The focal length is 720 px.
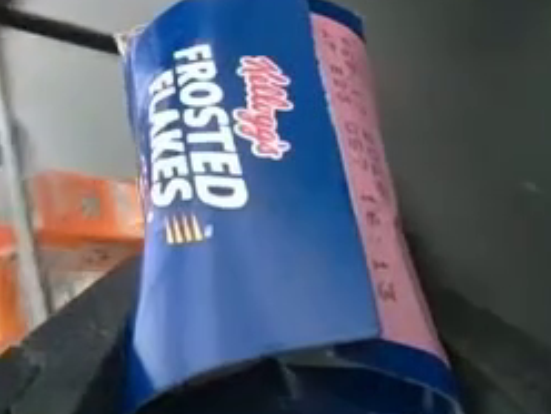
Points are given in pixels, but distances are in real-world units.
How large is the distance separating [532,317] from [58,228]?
0.727 feet

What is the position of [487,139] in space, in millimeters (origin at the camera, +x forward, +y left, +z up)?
(321, -90, 30)

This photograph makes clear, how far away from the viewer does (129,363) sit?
0.251ft

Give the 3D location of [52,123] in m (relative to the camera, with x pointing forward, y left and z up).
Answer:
(0.643, 0.207, 0.077)

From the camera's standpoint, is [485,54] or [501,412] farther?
[485,54]

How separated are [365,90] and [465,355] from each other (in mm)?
40

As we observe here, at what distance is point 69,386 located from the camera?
0.065 meters

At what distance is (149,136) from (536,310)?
0.244 m

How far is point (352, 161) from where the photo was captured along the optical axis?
0.289ft

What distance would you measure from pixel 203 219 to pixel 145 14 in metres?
0.489

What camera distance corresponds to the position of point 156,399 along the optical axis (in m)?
0.073

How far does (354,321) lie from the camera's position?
0.073 metres

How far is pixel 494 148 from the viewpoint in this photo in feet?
1.042

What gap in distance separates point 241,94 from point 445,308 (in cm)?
3.6

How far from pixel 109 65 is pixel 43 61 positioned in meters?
0.135

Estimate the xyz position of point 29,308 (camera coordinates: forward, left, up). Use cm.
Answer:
(31.2, 10.9, -4.5)

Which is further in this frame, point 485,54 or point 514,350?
point 485,54

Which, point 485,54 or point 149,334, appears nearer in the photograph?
point 149,334

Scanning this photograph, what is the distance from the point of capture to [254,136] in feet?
0.283

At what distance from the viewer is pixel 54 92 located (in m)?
0.643

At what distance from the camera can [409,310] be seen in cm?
7.7
